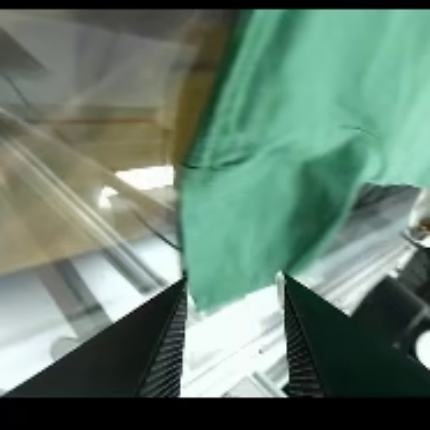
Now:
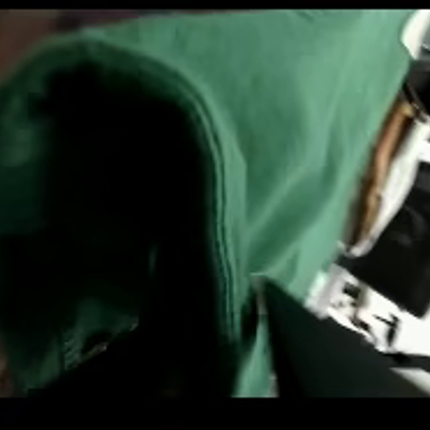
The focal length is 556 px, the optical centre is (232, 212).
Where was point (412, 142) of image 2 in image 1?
out of view
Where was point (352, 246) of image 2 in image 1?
[427, 232]
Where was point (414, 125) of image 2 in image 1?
out of view
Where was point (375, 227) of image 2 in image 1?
out of view
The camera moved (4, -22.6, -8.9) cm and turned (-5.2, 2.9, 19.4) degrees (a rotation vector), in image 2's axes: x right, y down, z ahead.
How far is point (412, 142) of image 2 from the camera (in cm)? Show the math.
Same point in image 1: out of view, so can't triangulate
Depth ≈ 98.7 cm
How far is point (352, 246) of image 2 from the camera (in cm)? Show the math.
Same point in image 1: (427, 232)
Lens distortion: small
Corrected for the turn = (427, 232) rotated by (5.2, -2.9, -19.4) degrees = (385, 122)
Disparity in y = 122 - 246 = -124 px
Pixels from centre = 122 - 212 = -90 px
Depth = (focal length * move down - pixels from centre * move ahead) / disparity = (556 * (-22.6) - (-90) * (-8.9)) / (-124) = (-12565.6 - 801) / (-124) = -13366.6 / (-124) = 107.8 cm
